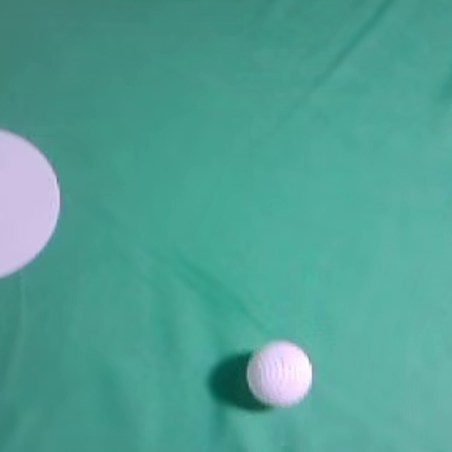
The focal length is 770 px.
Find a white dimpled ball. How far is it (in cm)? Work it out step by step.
Pixel: (279, 370)
Endpoints: (279, 340), (279, 405)
Size in the image = 405 - 340 = 65 px
Physical size ~ 3.9 cm
Depth = focal length * physical size / size in the image = 770 * 3.9 / 65 = 46.2 cm
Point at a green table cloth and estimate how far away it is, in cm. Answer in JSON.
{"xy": [402, 158], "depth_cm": 56.8}
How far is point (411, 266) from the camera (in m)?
0.533
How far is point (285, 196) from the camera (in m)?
0.563
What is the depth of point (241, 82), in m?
0.606
